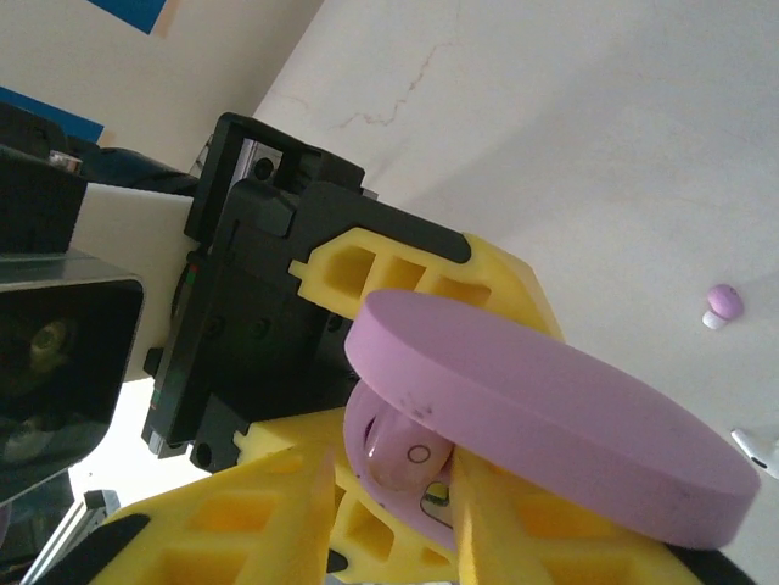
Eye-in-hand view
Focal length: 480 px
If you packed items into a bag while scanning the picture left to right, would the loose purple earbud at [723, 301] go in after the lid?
yes
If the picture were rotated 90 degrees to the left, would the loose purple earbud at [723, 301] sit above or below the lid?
above
